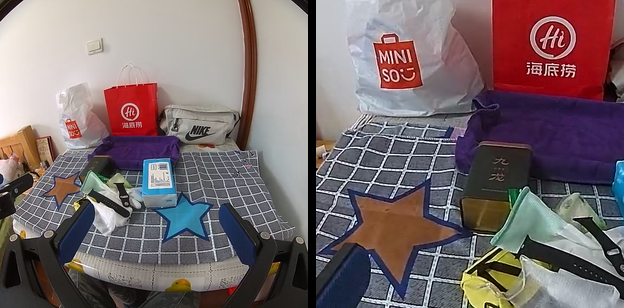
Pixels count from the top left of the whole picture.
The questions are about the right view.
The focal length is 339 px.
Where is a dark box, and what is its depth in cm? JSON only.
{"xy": [496, 183], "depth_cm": 41.4}
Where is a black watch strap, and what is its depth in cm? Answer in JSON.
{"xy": [573, 263], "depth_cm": 32.7}
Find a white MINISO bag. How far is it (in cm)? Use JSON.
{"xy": [408, 54], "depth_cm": 54.1}
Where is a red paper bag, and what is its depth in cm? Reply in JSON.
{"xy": [553, 32], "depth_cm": 59.9}
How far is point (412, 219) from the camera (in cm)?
43.7
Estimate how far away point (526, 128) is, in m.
0.628
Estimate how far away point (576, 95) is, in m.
0.670
